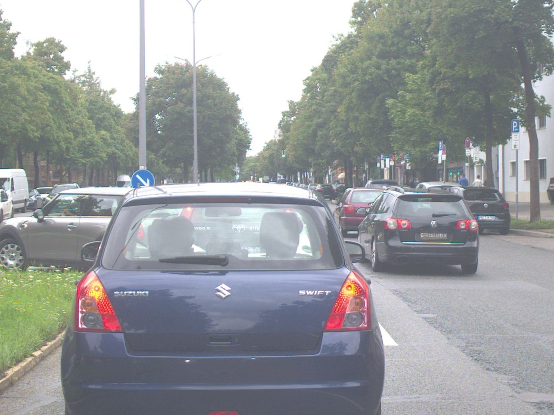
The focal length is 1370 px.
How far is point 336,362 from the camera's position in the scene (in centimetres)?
674

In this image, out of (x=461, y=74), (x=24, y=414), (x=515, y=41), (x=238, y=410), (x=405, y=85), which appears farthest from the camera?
(x=405, y=85)

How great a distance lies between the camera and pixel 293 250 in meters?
7.11

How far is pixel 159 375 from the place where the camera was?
6750mm

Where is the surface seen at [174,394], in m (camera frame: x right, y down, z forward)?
(-0.49, 0.88, 6.49)

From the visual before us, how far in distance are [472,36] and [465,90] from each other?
303 inches

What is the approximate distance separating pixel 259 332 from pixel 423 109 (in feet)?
176

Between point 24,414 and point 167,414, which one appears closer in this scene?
point 167,414

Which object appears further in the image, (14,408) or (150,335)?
(14,408)

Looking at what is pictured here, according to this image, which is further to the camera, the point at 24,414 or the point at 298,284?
the point at 24,414

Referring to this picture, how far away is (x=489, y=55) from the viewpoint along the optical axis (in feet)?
139

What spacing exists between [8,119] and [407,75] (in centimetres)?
2511

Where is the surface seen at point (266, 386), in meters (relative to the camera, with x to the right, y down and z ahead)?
(-0.05, 0.85, 6.58)

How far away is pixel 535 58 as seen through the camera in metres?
41.8

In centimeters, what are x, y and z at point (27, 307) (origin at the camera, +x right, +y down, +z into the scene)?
(-229, 92, 1258)

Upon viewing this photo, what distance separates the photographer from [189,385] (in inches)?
266

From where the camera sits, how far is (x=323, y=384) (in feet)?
22.0

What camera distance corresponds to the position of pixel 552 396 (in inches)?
389

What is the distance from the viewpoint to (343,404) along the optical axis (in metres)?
6.71

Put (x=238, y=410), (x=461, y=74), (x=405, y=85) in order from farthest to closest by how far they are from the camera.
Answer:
1. (x=405, y=85)
2. (x=461, y=74)
3. (x=238, y=410)

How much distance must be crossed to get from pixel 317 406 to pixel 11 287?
350 inches

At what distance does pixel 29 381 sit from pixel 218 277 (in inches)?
157

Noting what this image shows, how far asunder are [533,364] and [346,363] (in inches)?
198
